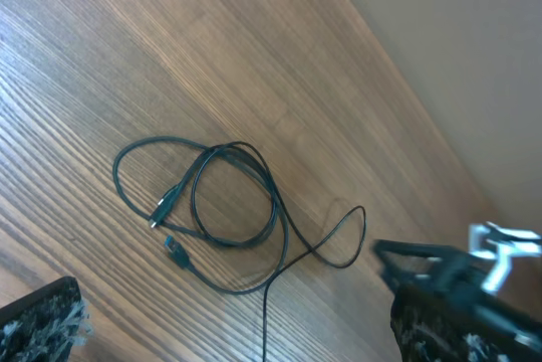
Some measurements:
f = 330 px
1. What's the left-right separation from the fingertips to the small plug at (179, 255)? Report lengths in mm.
Something like 65 mm to the left.
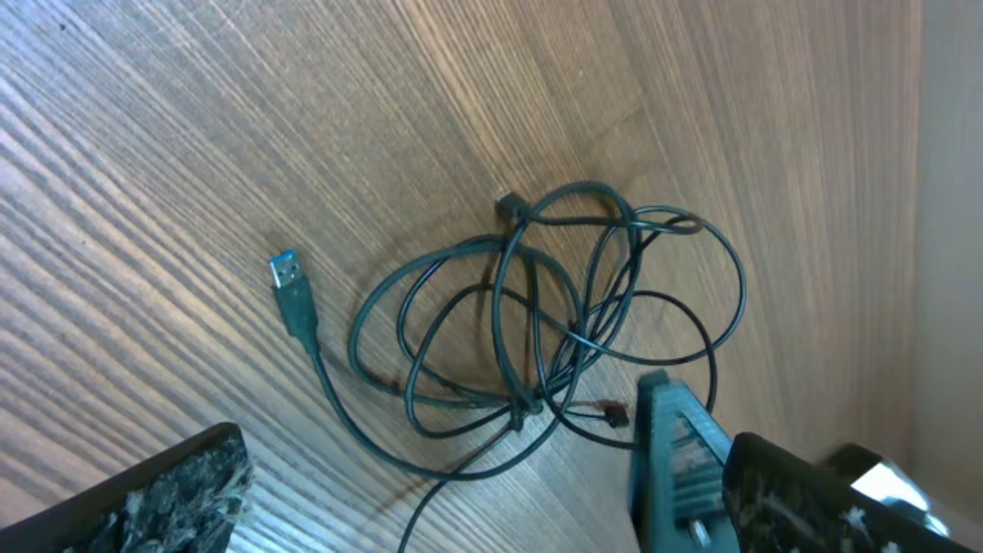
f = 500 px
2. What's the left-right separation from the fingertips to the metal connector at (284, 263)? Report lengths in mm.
Something like 87 mm to the left.
